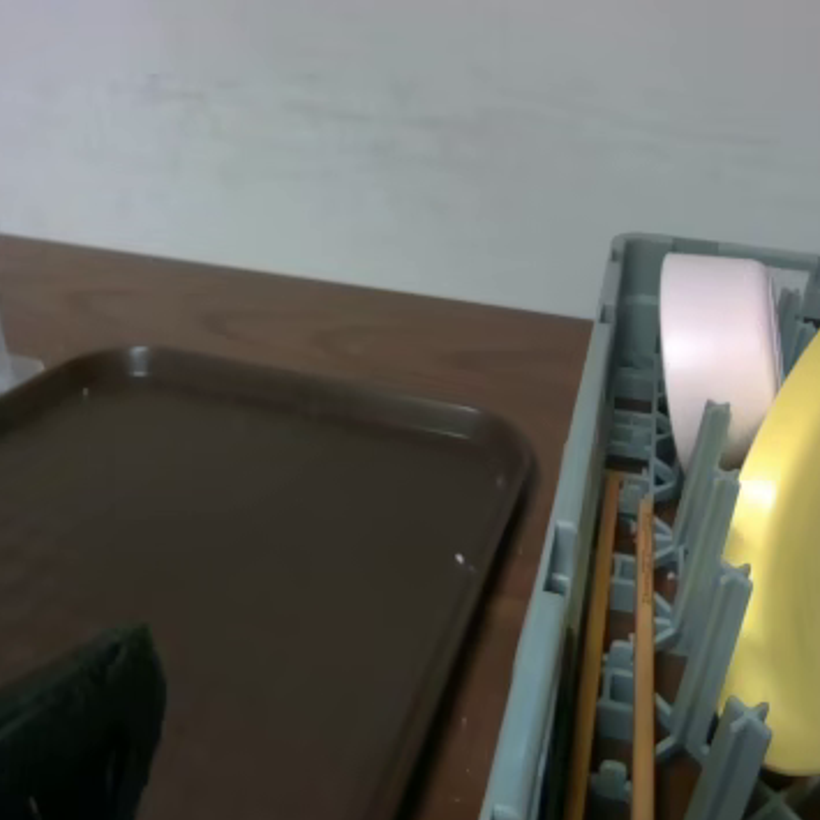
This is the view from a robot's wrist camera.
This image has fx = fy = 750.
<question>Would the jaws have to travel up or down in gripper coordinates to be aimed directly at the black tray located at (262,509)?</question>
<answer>down</answer>
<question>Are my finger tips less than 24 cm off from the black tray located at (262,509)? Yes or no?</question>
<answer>no</answer>
